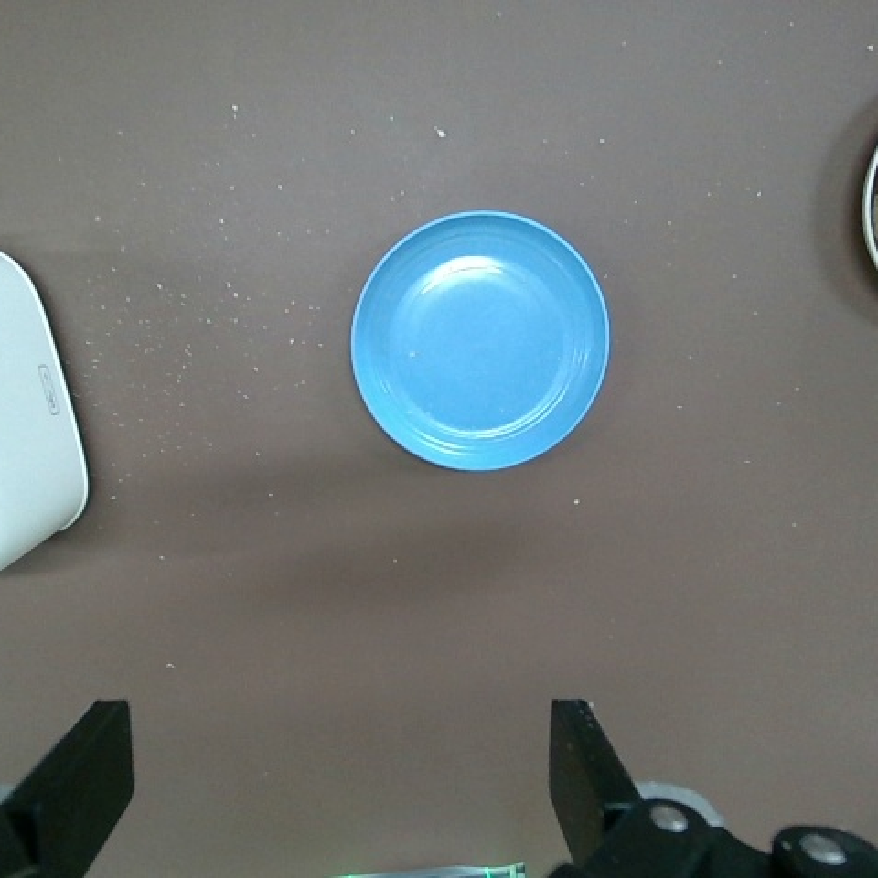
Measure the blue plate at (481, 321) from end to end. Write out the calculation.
True size ≈ 19.5 cm
Edge pixels: (480, 213), (480, 469)
Size in the image = 469 - 213 = 256 px
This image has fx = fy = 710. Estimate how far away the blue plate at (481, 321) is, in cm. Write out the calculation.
Depth = focal length × true size / size in the image = 710 × 19.5 / 256 = 54.1 cm
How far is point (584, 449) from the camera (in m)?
0.585
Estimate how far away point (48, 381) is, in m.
0.528
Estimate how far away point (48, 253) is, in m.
0.544
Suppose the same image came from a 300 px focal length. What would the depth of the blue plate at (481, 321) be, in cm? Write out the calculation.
Depth = focal length × true size / size in the image = 300 × 19.5 / 256 = 22.9 cm
